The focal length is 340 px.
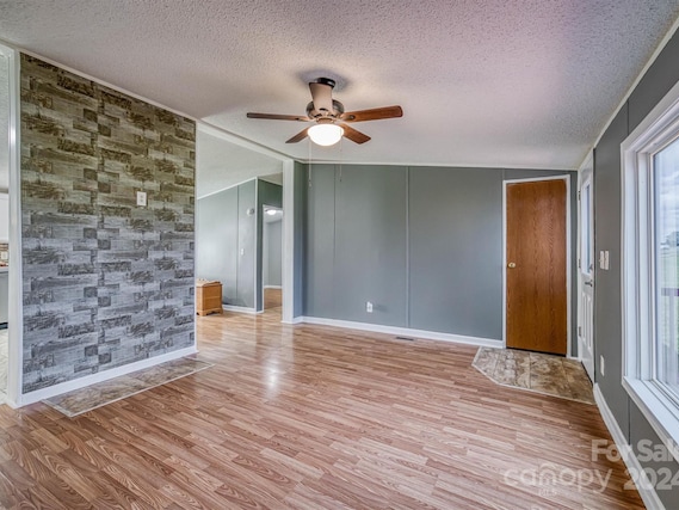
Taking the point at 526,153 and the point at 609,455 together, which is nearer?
the point at 609,455

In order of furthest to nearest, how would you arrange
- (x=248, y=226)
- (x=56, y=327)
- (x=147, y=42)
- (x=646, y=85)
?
(x=248, y=226)
(x=56, y=327)
(x=147, y=42)
(x=646, y=85)

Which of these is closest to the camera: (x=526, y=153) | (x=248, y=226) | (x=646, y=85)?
(x=646, y=85)

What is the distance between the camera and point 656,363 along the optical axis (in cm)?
186

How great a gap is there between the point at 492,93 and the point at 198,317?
5415 mm

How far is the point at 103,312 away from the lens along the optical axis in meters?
2.86

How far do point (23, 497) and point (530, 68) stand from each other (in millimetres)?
3446

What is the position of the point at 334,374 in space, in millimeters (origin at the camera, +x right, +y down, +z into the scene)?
(-49, 1126, 3189)

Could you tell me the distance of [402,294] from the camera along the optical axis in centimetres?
473

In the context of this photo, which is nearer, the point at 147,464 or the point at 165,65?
the point at 147,464

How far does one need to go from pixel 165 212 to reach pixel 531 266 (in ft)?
13.5

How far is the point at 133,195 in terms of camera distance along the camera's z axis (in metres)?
3.07

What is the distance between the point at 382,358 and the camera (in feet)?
12.1

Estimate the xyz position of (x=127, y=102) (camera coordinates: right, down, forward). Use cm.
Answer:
(-191, -137, 300)

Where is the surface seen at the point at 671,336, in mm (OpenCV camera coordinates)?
(1687, 413, 1758)

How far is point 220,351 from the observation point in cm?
382

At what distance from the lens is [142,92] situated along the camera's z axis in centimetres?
293

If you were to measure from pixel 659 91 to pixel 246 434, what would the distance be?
2859 mm

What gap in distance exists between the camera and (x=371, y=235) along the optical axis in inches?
195

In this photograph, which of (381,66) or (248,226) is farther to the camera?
(248,226)

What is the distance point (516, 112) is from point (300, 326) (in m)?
3.84

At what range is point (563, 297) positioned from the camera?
3.92m

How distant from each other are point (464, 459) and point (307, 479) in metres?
0.89
